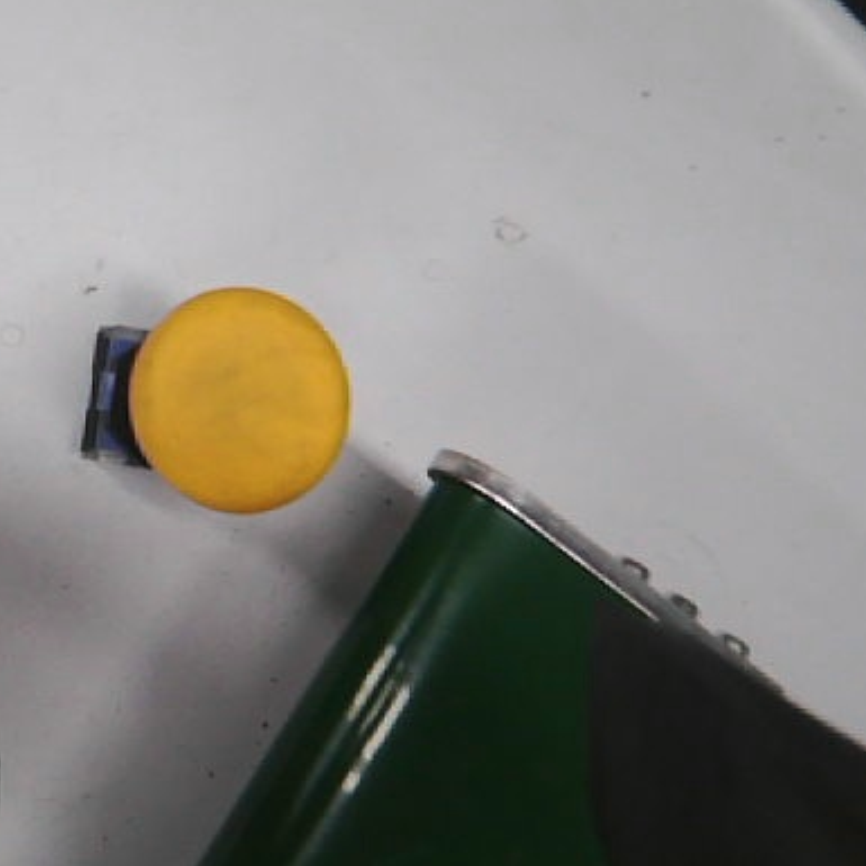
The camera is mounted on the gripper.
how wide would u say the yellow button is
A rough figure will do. 4 centimetres.
